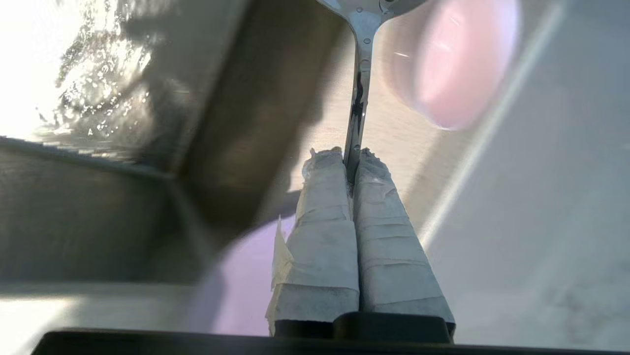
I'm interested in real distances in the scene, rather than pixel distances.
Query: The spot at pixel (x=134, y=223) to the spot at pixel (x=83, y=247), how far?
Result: About 6 cm.
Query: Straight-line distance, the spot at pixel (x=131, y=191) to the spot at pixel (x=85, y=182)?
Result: 4 cm or so.
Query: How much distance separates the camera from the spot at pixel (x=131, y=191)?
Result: I'd say 36 cm.
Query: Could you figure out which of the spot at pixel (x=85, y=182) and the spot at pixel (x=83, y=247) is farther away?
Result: The spot at pixel (x=85, y=182) is deeper.
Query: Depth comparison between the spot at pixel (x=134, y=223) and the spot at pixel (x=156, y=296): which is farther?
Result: The spot at pixel (x=134, y=223) is farther.
